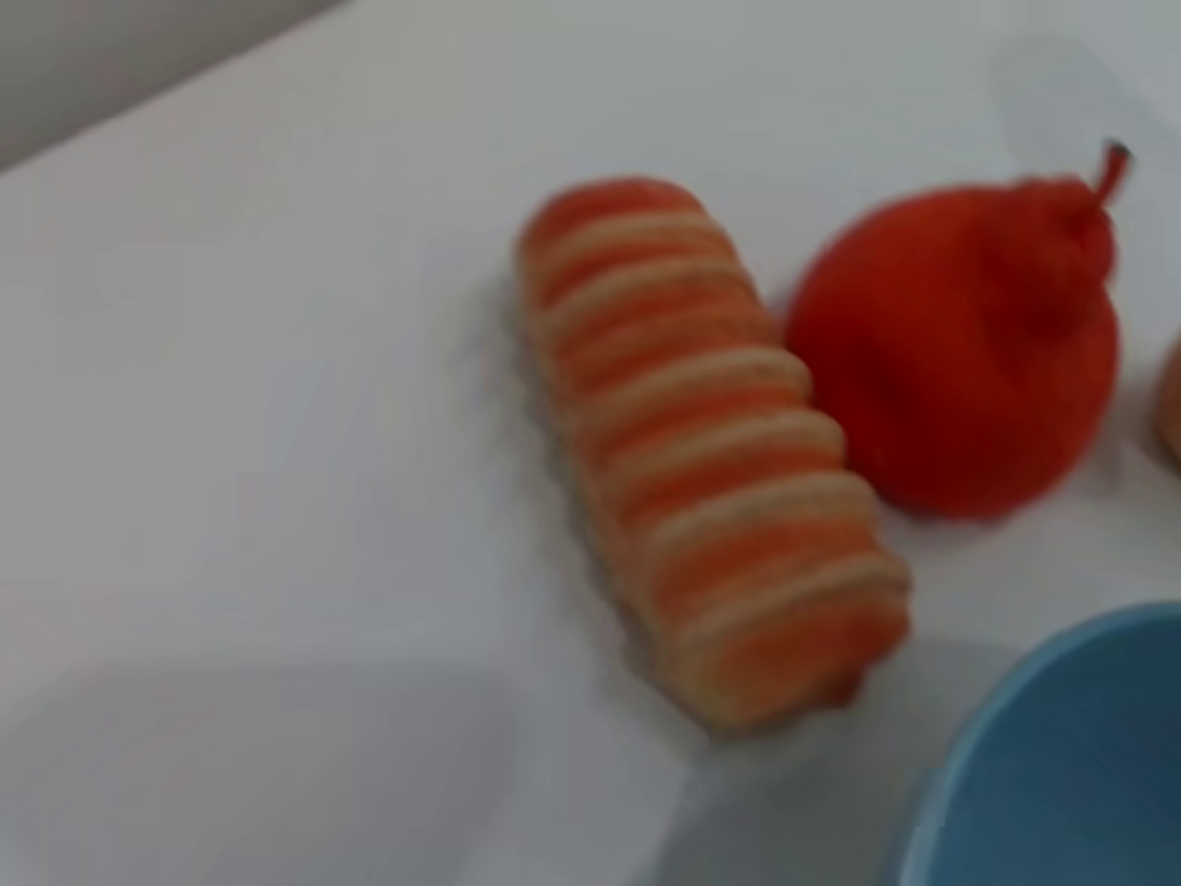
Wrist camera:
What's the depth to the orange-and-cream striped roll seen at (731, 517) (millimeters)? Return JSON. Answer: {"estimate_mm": 236}
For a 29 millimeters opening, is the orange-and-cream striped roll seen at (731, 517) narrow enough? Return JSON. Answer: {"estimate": false}
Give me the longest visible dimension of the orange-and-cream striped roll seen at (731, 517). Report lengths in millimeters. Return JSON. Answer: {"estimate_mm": 141}
